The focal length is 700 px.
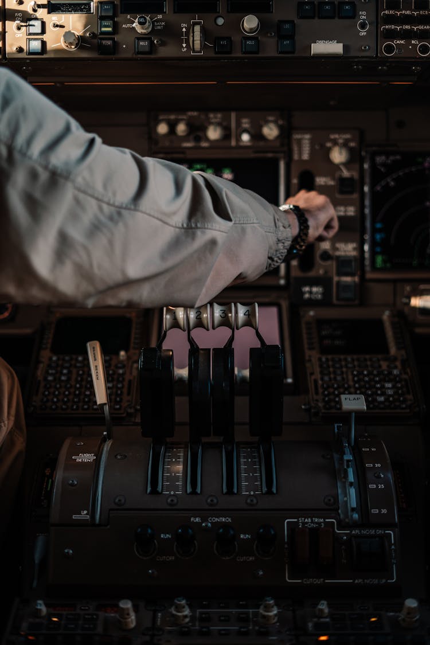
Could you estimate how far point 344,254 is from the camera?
104 inches

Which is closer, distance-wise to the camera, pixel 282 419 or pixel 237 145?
pixel 282 419

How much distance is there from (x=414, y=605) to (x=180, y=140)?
176cm

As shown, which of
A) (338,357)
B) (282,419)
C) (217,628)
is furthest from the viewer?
(338,357)

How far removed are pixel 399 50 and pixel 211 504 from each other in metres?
1.47

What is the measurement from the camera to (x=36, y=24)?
2.16 meters

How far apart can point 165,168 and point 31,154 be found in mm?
313

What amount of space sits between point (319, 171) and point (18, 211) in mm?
1659

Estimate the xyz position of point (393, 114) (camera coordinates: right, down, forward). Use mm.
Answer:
(669, -782, 2627)

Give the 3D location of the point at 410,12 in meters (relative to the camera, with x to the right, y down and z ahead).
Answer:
(0.60, -0.95, 2.14)

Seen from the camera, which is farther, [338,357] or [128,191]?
[338,357]

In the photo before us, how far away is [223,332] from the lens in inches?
98.5

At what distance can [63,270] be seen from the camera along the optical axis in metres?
1.23

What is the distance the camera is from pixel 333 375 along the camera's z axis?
2344 millimetres

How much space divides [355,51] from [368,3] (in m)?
0.16

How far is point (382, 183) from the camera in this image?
2.61 metres

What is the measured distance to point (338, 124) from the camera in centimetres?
263

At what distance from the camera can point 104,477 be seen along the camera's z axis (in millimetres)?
1808

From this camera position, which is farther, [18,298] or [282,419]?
[282,419]

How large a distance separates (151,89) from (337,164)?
74 centimetres

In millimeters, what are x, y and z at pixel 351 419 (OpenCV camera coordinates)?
(365, 260, 1875)

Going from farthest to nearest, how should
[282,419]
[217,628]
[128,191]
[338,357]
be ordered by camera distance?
[338,357]
[282,419]
[217,628]
[128,191]

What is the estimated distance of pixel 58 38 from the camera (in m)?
2.16
